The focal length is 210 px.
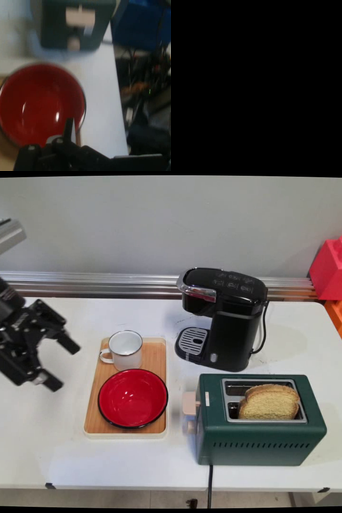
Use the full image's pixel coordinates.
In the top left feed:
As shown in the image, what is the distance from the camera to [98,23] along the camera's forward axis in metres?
0.41

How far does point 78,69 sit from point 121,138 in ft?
0.58

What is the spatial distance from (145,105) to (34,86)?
52.2 centimetres

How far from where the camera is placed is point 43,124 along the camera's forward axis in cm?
41.6

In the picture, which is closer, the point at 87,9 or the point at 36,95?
the point at 87,9

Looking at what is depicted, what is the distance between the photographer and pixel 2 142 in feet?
1.30

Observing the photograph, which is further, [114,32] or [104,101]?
[114,32]

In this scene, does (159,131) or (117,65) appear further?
(117,65)

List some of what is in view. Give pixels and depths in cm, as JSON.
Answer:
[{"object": "green toaster", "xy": [76, 23], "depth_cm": 35.7}, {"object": "red bowl", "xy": [38, 103], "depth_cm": 42.8}]

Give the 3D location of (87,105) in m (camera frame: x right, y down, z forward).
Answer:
(0.004, 0.042, 0.461)

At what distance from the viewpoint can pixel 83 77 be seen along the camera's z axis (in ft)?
1.59

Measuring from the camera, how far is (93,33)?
0.44 metres

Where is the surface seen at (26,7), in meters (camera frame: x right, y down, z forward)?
(-0.142, -0.190, 0.526)

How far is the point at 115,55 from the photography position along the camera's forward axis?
1.21 meters

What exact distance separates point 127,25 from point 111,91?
26.92 inches

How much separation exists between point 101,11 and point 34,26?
0.640 ft

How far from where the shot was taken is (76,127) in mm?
392

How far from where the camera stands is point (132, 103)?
2.699ft
